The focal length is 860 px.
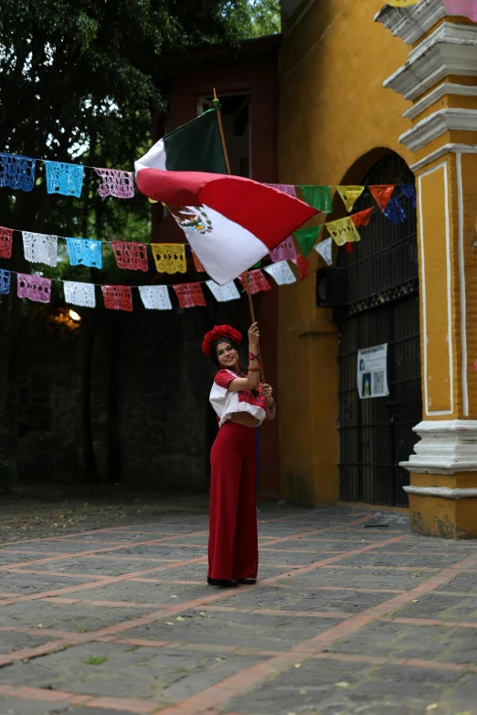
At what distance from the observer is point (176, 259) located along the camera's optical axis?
10805mm

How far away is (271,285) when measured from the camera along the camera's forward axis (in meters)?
13.2

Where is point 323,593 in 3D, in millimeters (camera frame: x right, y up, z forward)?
(493, -1374, 5016)

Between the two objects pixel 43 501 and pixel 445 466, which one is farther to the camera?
pixel 43 501

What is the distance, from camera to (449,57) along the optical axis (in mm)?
7555

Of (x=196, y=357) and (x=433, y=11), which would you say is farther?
(x=196, y=357)

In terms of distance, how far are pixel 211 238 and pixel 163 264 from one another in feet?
16.7

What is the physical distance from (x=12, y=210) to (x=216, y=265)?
28.8ft

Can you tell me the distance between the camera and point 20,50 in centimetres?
1183

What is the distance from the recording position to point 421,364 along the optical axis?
26.5ft

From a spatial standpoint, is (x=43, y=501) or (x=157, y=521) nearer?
(x=157, y=521)

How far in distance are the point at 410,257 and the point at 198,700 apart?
284 inches

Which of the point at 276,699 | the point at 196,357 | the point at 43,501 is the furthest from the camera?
the point at 196,357

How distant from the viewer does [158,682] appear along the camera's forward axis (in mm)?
3154

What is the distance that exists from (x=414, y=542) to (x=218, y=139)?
3.73 metres

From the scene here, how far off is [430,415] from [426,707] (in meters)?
5.12

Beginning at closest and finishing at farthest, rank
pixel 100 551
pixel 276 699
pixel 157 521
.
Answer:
pixel 276 699 → pixel 100 551 → pixel 157 521

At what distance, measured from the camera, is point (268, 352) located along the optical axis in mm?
13039

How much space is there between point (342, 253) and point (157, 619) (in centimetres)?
783

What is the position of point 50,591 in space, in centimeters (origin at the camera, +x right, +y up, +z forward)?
(-113, -141, 520)

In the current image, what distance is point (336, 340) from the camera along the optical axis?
1170 cm

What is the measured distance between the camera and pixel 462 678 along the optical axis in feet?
10.3

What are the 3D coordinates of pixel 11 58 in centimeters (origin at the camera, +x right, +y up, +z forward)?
(-324, 426, 1228)
